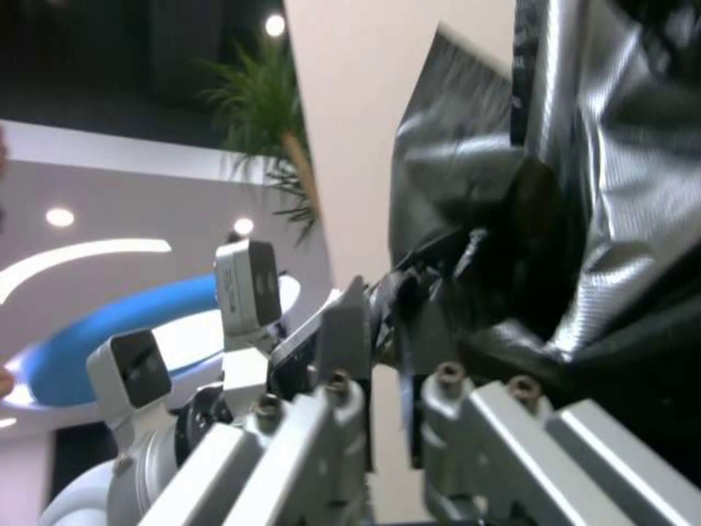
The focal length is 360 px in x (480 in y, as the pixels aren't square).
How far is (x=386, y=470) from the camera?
1.822 feet

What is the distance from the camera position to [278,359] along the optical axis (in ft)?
0.67

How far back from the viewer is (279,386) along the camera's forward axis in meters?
0.20

